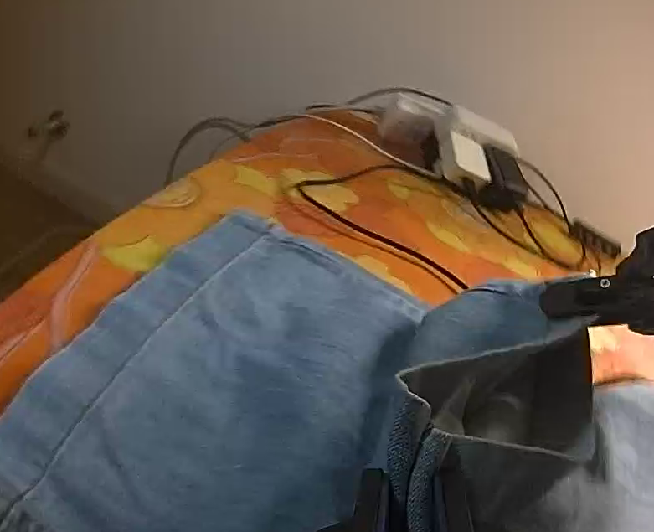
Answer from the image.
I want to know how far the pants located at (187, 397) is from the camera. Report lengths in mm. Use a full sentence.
The distance from the camera to the pants located at (187, 397) is 180 millimeters.
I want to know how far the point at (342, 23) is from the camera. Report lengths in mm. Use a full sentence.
The distance from the camera to the point at (342, 23) is 552 millimeters.
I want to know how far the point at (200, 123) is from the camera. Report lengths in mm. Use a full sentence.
The distance from the camera to the point at (200, 123) is 664 millimeters.
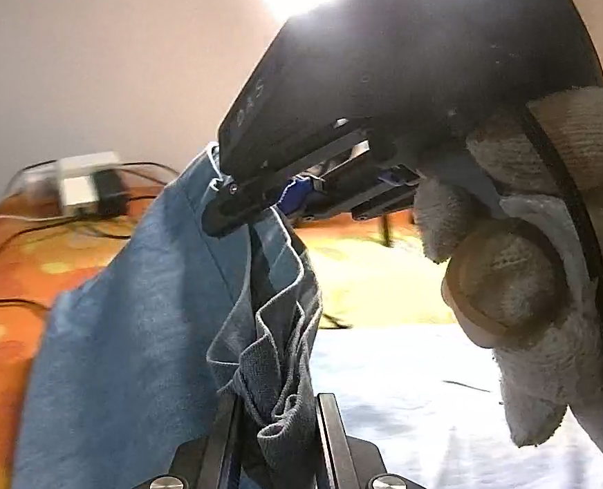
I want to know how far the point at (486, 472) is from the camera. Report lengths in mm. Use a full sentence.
The distance from the camera to the point at (486, 472) is 238 millimeters.
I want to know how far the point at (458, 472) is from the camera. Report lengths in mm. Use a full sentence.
The distance from the camera to the point at (458, 472) is 238 millimeters.
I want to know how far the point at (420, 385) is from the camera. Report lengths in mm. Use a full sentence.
The distance from the camera to the point at (420, 385) is 304 millimeters.
